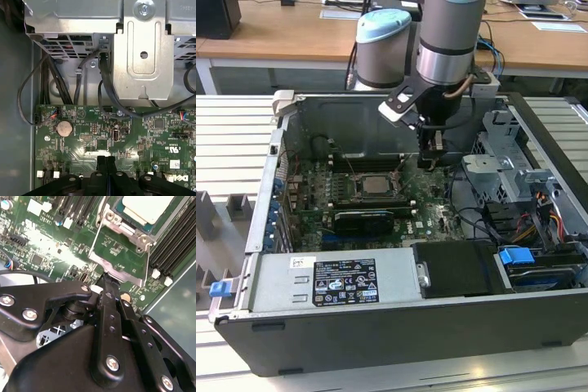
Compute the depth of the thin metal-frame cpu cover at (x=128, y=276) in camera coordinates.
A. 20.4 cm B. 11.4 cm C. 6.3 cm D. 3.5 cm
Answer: A. 20.4 cm
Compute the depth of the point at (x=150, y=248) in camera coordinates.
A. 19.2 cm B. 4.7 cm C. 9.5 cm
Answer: A. 19.2 cm
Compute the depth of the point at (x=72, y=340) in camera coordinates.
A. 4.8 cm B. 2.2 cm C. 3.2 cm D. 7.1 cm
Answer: D. 7.1 cm
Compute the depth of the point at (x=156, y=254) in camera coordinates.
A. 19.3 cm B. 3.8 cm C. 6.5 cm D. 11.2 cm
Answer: A. 19.3 cm
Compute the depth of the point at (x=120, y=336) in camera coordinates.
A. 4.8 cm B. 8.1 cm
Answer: B. 8.1 cm
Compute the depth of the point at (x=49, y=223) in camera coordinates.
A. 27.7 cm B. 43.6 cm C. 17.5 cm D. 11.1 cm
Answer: C. 17.5 cm
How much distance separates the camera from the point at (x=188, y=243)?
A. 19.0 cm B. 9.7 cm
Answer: A. 19.0 cm
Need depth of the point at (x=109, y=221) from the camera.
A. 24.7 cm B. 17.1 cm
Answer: B. 17.1 cm
